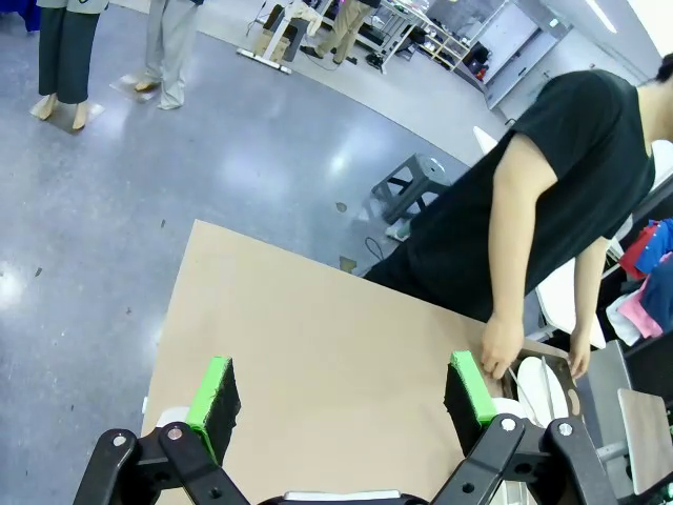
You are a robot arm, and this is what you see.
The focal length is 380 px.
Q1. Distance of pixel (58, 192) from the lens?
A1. Looks like 129.0 cm.

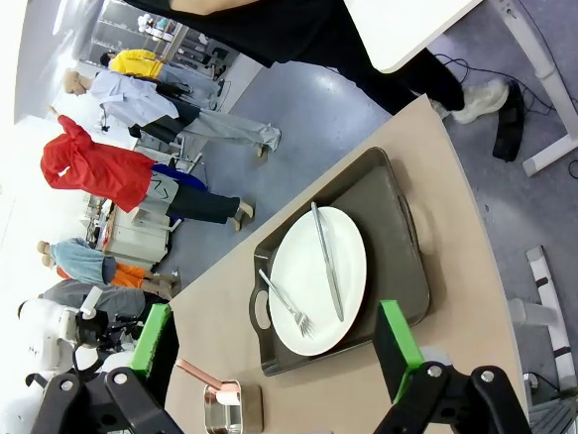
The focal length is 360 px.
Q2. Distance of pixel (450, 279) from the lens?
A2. Looks like 42.5 cm.

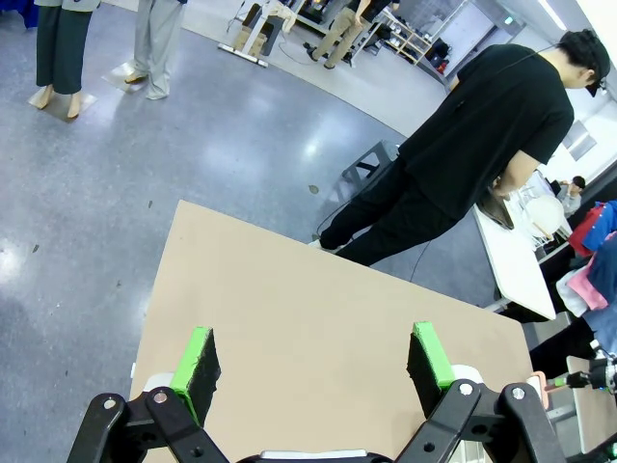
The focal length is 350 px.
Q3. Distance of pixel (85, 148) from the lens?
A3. Looks like 145.4 cm.

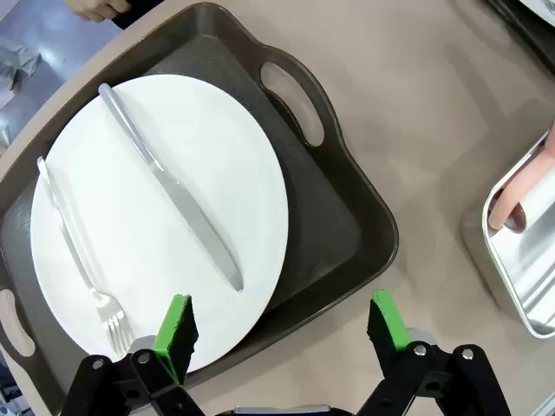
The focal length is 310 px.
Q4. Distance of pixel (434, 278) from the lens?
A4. Looks like 22.3 cm.

